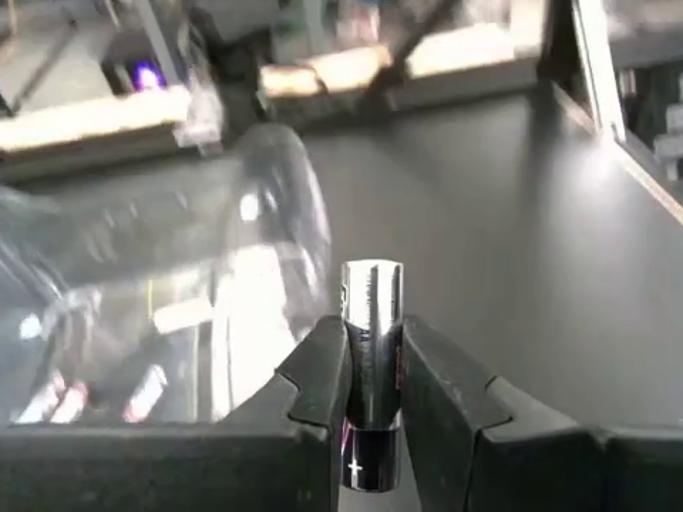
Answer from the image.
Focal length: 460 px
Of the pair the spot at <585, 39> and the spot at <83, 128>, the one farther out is the spot at <83, 128>.
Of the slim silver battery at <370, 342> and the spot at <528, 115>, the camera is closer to the slim silver battery at <370, 342>.
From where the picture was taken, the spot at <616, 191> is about 419 millimeters away.
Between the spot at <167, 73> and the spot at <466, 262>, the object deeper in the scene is the spot at <167, 73>.
